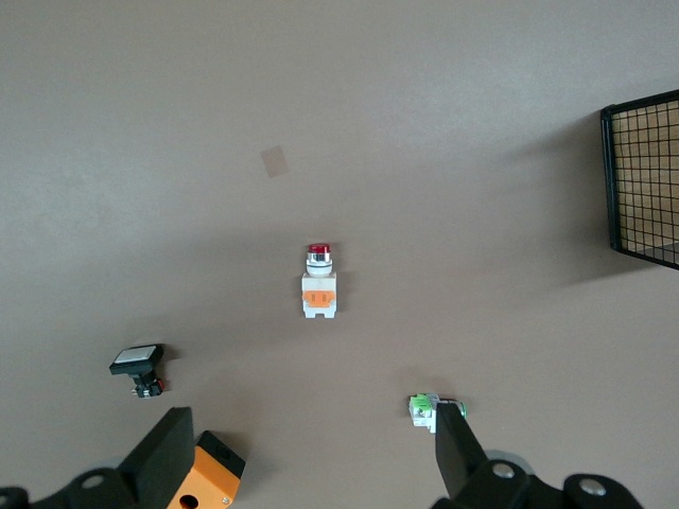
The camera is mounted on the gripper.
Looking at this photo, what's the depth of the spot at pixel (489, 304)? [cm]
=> Close to 48.1 centimetres.
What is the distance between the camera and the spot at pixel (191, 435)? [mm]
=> Maybe 151 millimetres.
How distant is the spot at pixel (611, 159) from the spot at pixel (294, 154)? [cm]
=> 34.1 centimetres
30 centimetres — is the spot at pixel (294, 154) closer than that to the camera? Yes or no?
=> No
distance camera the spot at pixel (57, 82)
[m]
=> The depth is 0.430 metres.
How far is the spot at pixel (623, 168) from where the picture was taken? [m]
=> It's 0.435 metres away.
